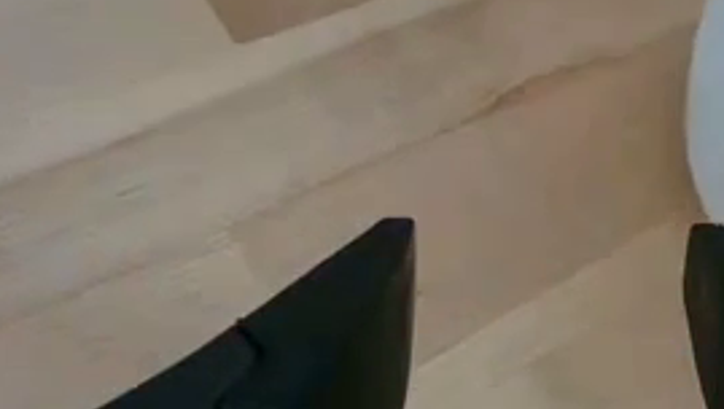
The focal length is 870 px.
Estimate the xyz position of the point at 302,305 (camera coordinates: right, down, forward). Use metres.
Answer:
(-0.005, 0.009, 0.082)

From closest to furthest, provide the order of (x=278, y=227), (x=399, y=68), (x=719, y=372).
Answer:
(x=719, y=372) < (x=278, y=227) < (x=399, y=68)

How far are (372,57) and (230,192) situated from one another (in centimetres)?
5.3

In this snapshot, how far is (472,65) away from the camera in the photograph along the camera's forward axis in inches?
8.83

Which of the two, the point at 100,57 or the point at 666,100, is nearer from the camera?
the point at 100,57

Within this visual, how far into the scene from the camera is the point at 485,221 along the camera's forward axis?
0.200m

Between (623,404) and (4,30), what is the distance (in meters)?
0.161

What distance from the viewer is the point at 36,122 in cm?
19.6

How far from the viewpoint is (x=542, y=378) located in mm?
182

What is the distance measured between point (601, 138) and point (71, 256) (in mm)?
126

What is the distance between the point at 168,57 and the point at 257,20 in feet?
0.081

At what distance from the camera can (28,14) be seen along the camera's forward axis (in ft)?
0.692

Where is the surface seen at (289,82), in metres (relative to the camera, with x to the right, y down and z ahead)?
(-0.017, -0.030, 0.212)

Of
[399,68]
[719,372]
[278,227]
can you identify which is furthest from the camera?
[399,68]

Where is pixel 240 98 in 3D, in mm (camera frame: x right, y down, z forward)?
(-28, -25, 208)

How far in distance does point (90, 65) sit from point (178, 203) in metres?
0.042

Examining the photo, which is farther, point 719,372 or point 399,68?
point 399,68

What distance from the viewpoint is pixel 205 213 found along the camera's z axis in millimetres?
191

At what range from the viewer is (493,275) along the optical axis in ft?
0.634

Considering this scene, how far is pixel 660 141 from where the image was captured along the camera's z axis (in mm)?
221

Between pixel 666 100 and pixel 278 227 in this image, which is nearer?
pixel 278 227

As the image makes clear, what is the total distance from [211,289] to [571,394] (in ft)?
0.251

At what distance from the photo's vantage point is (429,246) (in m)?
0.195
